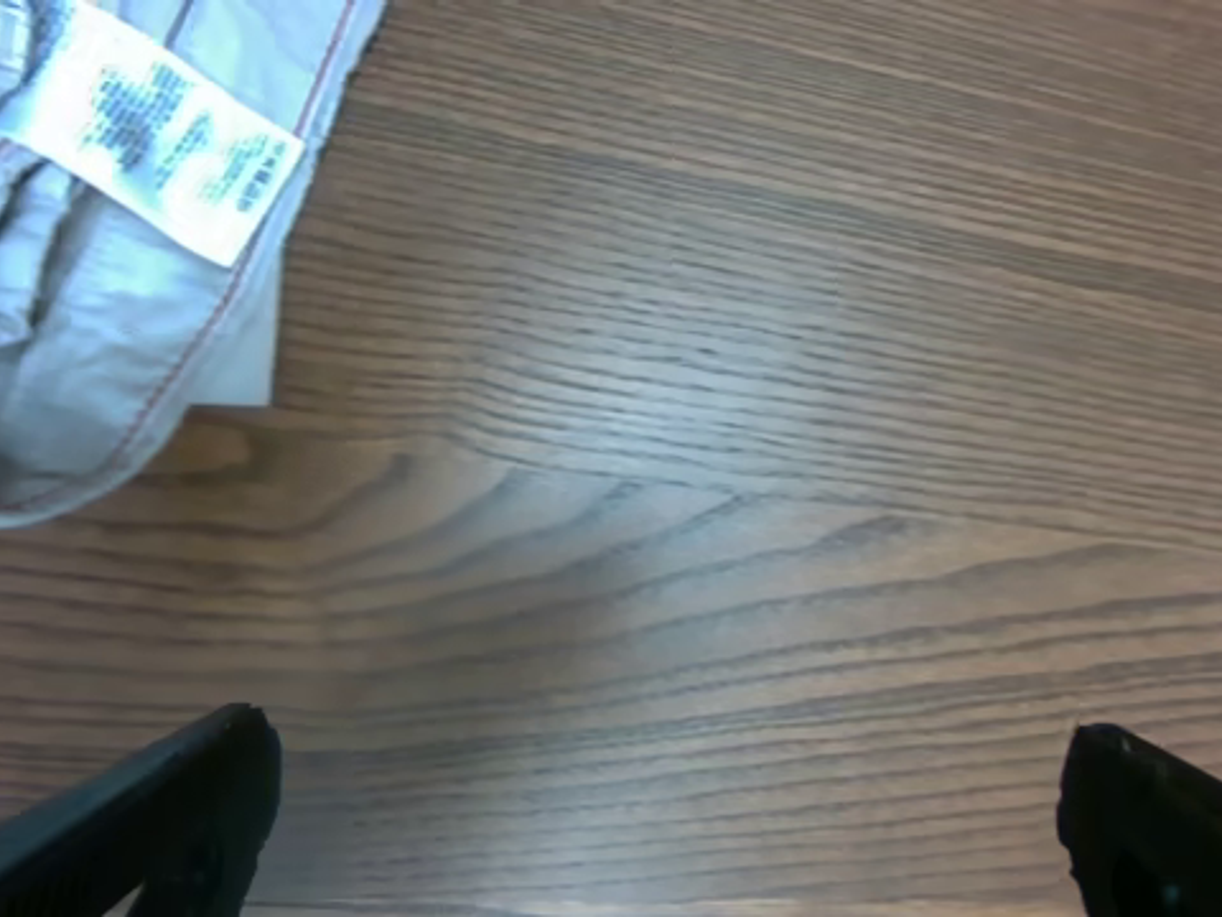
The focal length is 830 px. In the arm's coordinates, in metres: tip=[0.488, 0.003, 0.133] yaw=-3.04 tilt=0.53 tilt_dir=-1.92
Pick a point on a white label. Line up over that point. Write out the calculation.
White label: at (159, 126)
Where the gripper would land: (547, 588)
Gap right in the picture ≈ -0.091 m
Gap up in the picture ≈ 0.108 m
Picture right, in the arm's axes = (cos(yaw), sin(yaw)) = (cos(-3.04), sin(-3.04)) = (-0.995, -0.101)
Picture up, in the arm's axes = (-sin(yaw), cos(yaw)) = (0.101, -0.995)
Move = gap right × picture right + gap up × picture up = -0.091 × (-0.995, -0.101) + 0.108 × (0.101, -0.995) = (0.101, -0.098) m
New position = tip + move = (0.488, 0.003) + (0.101, -0.098) = (0.589, -0.095) m
Distance to move = √(0.101² + (-0.098)²) = 0.141 m
Lined up to begin with (within 0.02 m)? 0.141 ≥ 0.02, so no
